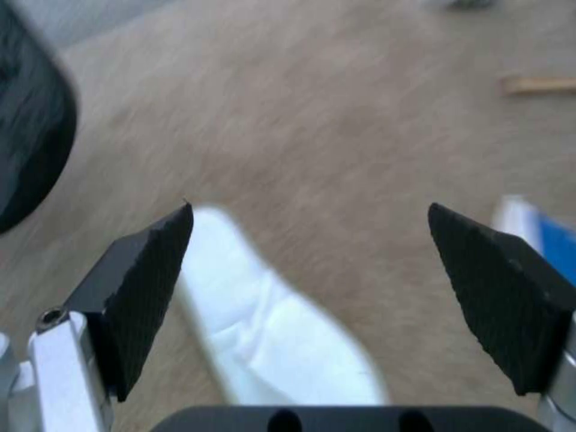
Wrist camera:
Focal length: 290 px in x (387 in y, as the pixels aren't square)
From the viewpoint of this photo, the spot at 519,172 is 347 mm away.
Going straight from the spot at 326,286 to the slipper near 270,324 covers 69 mm.
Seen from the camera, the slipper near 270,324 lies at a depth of 256 mm.
